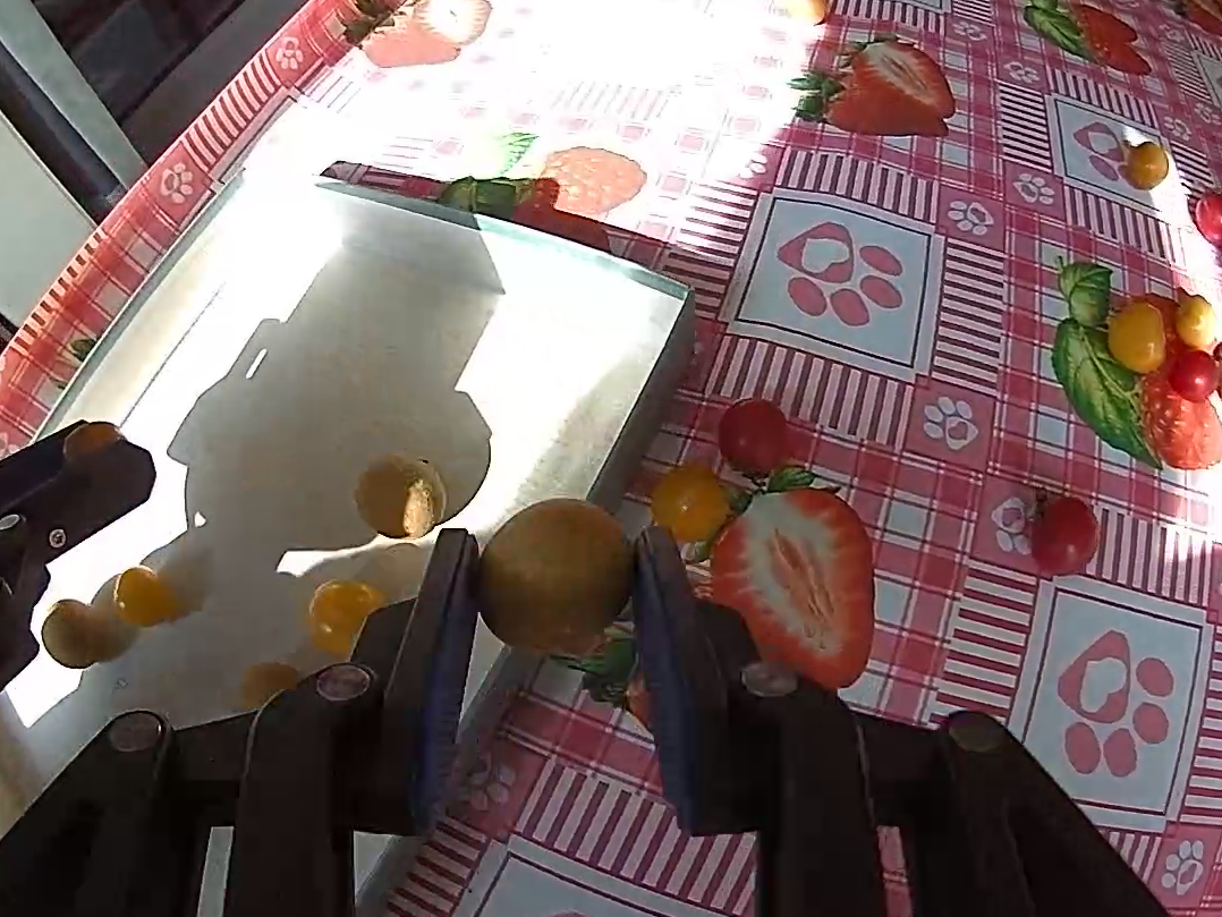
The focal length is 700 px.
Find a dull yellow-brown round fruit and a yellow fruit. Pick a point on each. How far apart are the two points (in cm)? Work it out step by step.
Dull yellow-brown round fruit: at (558, 565), depth ≈ 11.0 cm
Yellow fruit: at (1137, 330), depth ≈ 17.7 cm
Gap in the image plane ≈ 20.6 cm
Depth gap = 17.7 - 11.0 = 6.7 cm
Distance = √(gap in the image plane² + depth gap²) = √(20.6² + 6.7²) = 21.7 cm
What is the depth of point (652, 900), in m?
0.146
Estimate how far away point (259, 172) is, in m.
0.276
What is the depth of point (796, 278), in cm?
23.4
